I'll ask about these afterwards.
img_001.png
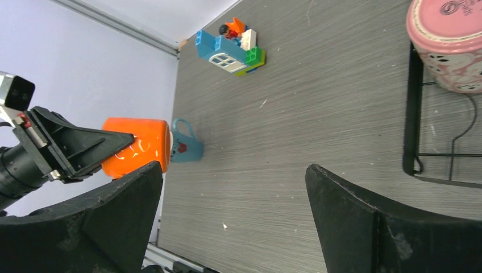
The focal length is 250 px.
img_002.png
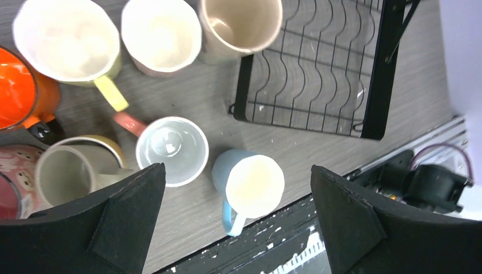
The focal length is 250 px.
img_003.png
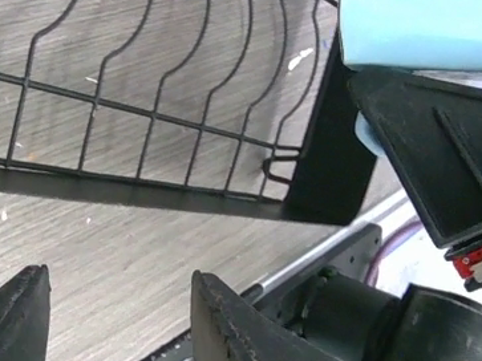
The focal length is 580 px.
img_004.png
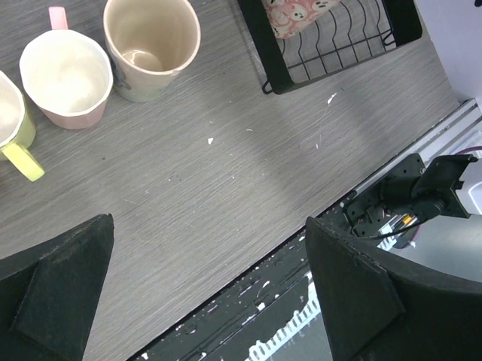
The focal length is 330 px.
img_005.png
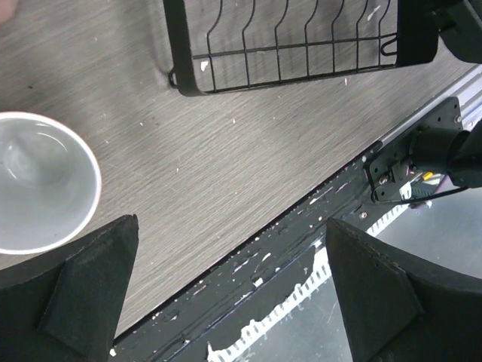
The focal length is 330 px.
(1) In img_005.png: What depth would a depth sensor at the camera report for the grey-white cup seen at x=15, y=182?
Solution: 10.1 inches.
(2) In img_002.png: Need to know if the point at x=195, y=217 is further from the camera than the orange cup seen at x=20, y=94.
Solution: Yes.
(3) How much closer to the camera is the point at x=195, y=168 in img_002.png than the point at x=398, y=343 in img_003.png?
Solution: 3.9 inches.
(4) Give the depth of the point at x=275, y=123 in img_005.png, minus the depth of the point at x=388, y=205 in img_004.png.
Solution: -8.1 inches.
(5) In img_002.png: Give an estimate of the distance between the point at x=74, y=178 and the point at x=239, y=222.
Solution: 7.8 inches.
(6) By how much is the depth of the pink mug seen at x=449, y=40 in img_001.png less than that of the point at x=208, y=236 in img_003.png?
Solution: 6.5 inches.
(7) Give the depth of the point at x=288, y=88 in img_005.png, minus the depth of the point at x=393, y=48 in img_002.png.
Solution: -3.5 inches.
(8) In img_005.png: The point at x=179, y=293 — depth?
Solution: 14.1 inches.
